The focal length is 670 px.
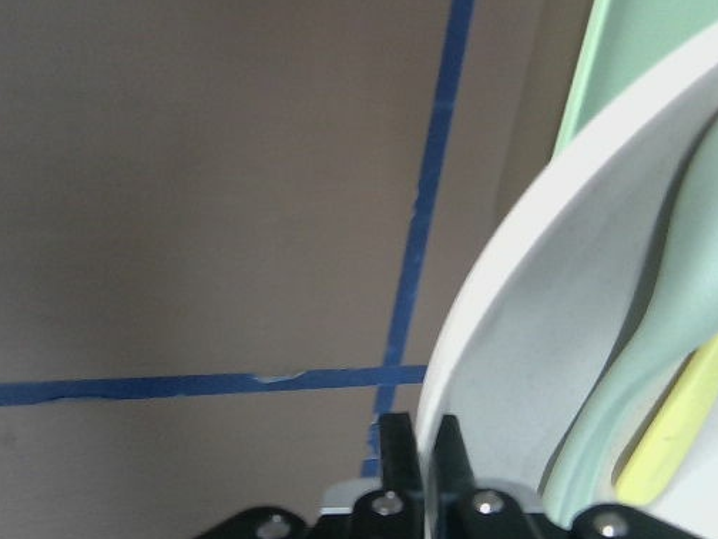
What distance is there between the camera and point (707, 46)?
0.120 meters

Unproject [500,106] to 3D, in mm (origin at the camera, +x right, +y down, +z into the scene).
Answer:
(58, -67, 274)

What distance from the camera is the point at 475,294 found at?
0.432ft

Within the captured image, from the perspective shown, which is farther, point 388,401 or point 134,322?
point 388,401

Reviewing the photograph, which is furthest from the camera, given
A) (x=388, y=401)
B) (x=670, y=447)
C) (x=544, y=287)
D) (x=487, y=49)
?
(x=388, y=401)

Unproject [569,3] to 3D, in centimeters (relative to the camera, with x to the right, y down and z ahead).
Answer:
(8.4, -10.6, 26.7)

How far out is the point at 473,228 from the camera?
29.1cm

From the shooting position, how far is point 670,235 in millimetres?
157

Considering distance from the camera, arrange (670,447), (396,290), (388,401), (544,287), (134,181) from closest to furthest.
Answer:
(544,287) → (670,447) → (134,181) → (396,290) → (388,401)

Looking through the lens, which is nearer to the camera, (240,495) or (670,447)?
(670,447)

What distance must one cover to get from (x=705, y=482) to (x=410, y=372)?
5.06 inches

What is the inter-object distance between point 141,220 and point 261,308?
0.192 feet

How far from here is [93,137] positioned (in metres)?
0.229

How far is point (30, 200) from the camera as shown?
0.751 feet

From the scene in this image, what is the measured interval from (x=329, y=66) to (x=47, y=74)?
0.309 feet

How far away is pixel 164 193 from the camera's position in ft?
0.796

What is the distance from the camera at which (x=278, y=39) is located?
0.776 ft

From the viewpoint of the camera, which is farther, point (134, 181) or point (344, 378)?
point (344, 378)

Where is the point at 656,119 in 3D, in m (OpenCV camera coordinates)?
(0.054, -0.027, 0.120)

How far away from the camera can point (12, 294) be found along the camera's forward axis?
0.238 metres

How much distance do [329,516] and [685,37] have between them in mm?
275

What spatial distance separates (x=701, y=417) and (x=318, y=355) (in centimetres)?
15.1

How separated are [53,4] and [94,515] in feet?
0.651
